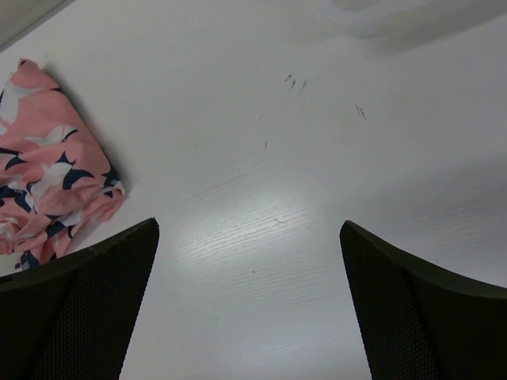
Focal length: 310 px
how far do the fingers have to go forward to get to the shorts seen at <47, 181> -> 20.1 cm
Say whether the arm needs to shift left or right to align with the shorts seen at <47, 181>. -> left
